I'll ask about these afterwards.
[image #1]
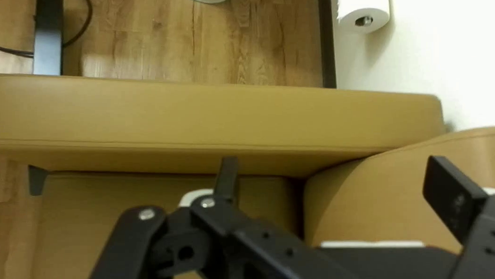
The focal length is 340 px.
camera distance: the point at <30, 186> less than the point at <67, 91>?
No
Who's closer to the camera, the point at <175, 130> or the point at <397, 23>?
The closer one is the point at <175, 130>.
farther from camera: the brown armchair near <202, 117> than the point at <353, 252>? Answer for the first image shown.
Yes
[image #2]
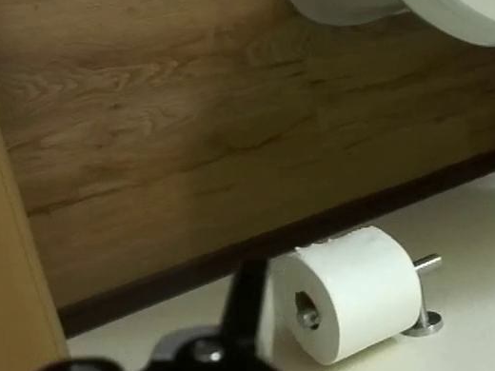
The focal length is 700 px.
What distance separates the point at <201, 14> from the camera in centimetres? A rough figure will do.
I'd say 113 centimeters.
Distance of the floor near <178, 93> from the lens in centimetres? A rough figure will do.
The camera is 113 centimeters from the floor near <178, 93>.
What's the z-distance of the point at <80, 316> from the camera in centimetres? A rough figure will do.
It's about 106 centimeters away.
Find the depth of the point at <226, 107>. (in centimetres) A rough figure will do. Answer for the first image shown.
Somewhere near 50 centimeters.
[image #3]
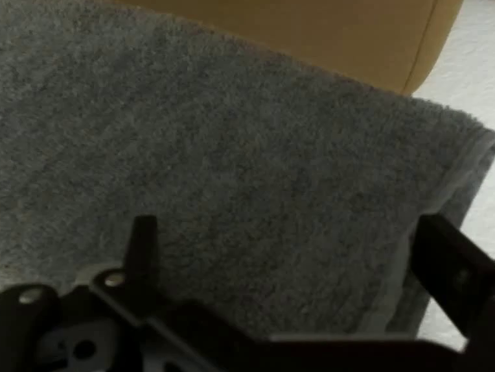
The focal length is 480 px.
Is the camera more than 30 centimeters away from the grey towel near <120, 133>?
No
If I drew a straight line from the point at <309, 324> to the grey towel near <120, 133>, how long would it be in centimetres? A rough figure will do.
That's roughly 11 centimeters.
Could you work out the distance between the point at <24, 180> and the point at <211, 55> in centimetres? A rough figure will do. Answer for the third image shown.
Straight line: 10 centimeters.
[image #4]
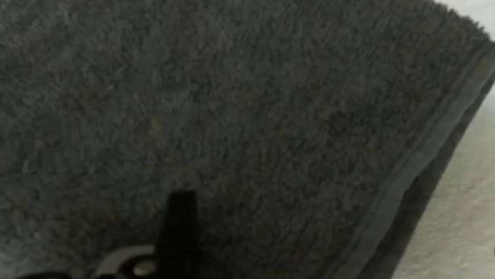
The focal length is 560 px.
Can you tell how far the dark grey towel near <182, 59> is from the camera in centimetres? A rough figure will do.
Roughly 18 centimeters.
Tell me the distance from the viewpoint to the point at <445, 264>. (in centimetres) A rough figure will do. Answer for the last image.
22 centimeters, roughly.
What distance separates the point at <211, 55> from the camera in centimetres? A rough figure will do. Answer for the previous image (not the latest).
Estimated at 23 centimeters.
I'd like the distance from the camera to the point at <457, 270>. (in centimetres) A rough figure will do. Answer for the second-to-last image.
Depth: 14 centimeters.
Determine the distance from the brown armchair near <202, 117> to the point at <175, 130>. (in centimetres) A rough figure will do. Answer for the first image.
Looks like 4 centimeters.
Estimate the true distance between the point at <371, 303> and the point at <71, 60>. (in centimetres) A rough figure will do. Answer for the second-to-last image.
That's roughly 18 centimeters.
